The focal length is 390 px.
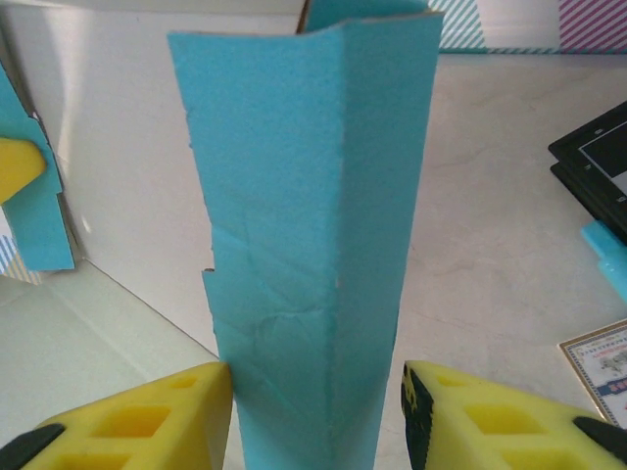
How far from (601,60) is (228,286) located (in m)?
0.52

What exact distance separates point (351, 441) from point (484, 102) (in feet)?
1.56

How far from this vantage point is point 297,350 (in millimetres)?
75

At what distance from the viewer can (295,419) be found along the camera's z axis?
86 millimetres

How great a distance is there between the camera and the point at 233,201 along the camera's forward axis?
2.63 inches

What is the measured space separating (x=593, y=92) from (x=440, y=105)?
6.39 inches

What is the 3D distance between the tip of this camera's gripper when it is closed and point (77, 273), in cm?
19.1

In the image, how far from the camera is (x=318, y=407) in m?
0.08

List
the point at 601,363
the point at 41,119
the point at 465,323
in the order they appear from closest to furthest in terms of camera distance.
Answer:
1. the point at 41,119
2. the point at 601,363
3. the point at 465,323

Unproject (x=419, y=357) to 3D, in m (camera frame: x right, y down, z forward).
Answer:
(0.113, 0.124, 0.390)

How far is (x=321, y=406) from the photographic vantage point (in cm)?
7.9

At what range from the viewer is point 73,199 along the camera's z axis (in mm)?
204

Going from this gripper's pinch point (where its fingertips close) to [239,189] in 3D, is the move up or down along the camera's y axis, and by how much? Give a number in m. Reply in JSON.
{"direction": "up", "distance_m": 0.043}

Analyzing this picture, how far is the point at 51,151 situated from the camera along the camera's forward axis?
189 millimetres

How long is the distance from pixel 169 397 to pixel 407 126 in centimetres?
6.5

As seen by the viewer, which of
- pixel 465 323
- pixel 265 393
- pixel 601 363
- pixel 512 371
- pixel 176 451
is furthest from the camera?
pixel 465 323

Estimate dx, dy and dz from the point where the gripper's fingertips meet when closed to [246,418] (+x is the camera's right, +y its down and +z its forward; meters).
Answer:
(-0.017, 0.010, 0.002)

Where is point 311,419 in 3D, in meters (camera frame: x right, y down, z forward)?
(0.000, 0.040, 0.083)

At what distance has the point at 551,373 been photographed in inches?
12.88

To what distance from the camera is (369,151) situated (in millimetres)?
57

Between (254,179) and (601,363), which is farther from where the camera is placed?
(601,363)

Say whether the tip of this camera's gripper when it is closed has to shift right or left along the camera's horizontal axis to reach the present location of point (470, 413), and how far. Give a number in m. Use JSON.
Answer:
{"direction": "right", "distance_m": 0.028}

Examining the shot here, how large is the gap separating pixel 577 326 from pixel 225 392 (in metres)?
0.35

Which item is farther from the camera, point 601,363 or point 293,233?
point 601,363

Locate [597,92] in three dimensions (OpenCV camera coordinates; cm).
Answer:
(30.1, -15.0, 39.8)

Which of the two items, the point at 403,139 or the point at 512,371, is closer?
the point at 403,139
